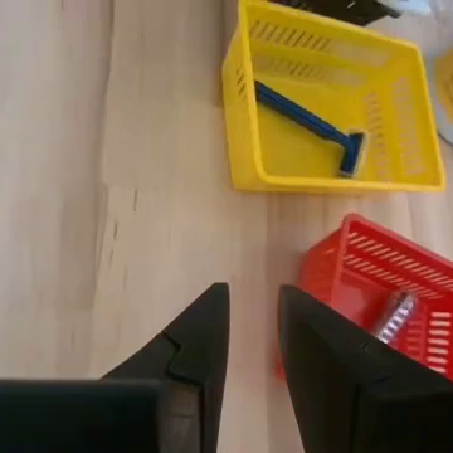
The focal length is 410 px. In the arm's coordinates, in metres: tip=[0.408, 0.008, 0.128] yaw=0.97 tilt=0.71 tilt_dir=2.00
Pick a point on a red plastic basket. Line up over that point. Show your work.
Red plastic basket: pixel (365, 263)
Spot straight below the gripper: (144, 314)
Error right in the image ≈ 0.150 m
Error up in the image ≈ 0.036 m
Image right, in the arm's axes = (cos(yaw), sin(yaw)) = (cos(0.97), sin(0.97)) = (0.565, 0.825)
Image up, in the arm's axes = (-sin(yaw), cos(yaw)) = (-0.825, 0.565)
Move = error right * image right + error up * image up = 0.150 * (0.565, 0.825) + 0.036 * (-0.825, 0.565) = (0.055, 0.144) m
Goal = tip + move = (0.408, 0.008) + (0.055, 0.144) = (0.463, 0.152) m
Length of the move = sqrt(0.055^2 + 0.144^2) = 0.154 m
Lined up before moving (within 0.02 m)? 0.154 >= 0.02, so no
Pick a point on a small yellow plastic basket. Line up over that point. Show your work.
Small yellow plastic basket: pixel (345, 69)
Spot straight below the gripper: (144, 314)
Error right in the image ≈ 0.140 m
Error up in the image ≈ 0.183 m
Image right, in the arm's axes = (cos(yaw), sin(yaw)) = (cos(0.97), sin(0.97)) = (0.565, 0.825)
Image up, in the arm's axes = (-sin(yaw), cos(yaw)) = (-0.825, 0.565)
Move = error right * image right + error up * image up = 0.140 * (0.565, 0.825) + 0.183 * (-0.825, 0.565) = (-0.072, 0.219) m
Goal = tip + move = (0.408, 0.008) + (-0.072, 0.219) = (0.336, 0.227) m
Length of the move = sqrt((-0.072)^2 + 0.219^2) = 0.231 m
Lined up before moving (within 0.02 m)? 0.231 >= 0.02, so no
